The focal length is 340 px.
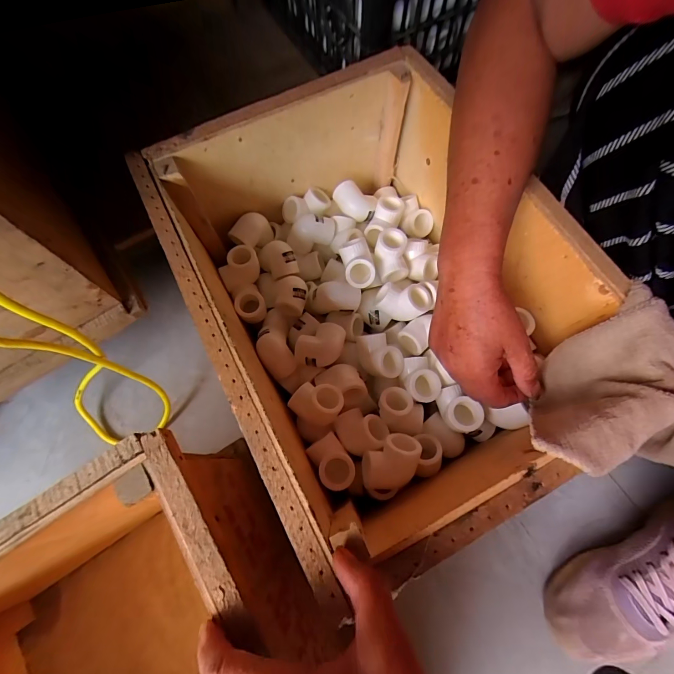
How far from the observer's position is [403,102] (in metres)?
0.370

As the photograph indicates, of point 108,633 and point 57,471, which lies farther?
point 57,471

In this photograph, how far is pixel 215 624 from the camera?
193mm

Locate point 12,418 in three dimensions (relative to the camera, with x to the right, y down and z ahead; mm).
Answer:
(-476, 120, 500)

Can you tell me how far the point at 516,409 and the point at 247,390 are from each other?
25.6cm

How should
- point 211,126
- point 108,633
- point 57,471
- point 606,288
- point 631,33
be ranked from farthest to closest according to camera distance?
point 57,471 > point 108,633 > point 211,126 > point 606,288 > point 631,33

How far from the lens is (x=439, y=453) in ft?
1.114

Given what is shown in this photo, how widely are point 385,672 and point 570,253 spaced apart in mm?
305

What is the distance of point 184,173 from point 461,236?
0.925 feet

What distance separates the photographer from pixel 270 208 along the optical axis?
452 millimetres

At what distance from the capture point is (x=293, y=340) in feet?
1.369

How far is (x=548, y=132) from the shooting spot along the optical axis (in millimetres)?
261

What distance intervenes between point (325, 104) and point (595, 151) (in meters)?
0.259

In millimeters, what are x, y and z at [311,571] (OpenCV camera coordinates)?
(-15, 141, 205)

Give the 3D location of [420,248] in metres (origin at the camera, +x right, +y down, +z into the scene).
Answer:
(0.102, -0.108, 0.417)

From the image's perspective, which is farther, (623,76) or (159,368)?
(159,368)

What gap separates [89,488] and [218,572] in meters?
0.101

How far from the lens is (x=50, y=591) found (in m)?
0.423

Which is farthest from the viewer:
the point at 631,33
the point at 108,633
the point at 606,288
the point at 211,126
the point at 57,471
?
the point at 57,471

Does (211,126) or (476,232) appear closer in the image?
(476,232)

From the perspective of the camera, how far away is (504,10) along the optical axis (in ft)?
0.801

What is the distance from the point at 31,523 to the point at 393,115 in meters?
0.489

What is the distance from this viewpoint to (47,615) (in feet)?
1.356
